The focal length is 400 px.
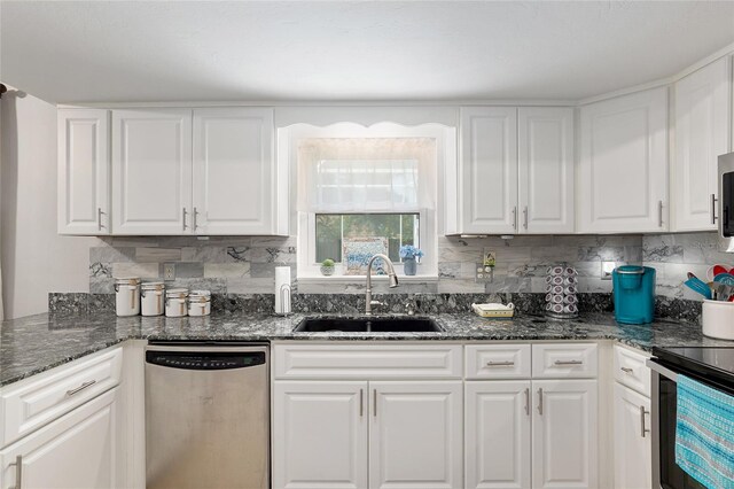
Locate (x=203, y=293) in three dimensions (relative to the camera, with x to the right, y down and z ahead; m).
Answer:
(-1.00, 0.30, 2.47)

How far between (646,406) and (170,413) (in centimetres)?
215

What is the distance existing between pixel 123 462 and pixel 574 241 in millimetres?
2807

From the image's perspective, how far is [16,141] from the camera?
2605 millimetres

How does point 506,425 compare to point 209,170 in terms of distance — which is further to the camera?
point 209,170

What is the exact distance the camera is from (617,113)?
2.20m

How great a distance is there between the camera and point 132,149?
7.69 ft

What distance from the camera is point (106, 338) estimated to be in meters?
1.92

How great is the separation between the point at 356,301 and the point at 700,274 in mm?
1918

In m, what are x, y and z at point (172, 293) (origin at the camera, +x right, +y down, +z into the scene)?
(-1.17, 0.29, 2.42)

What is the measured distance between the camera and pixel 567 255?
8.57ft

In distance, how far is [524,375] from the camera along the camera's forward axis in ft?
6.43

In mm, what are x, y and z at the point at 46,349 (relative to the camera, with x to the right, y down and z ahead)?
(-1348, 441, 1694)

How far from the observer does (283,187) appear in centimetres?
250

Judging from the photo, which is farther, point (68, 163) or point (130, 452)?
point (68, 163)

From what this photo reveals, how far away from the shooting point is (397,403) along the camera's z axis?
196 cm

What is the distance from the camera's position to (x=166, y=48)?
1745 mm

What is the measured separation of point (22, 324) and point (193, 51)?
183 cm

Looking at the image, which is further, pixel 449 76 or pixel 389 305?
pixel 389 305

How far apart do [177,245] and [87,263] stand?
0.59 meters

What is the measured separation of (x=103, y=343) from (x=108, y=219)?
2.82ft
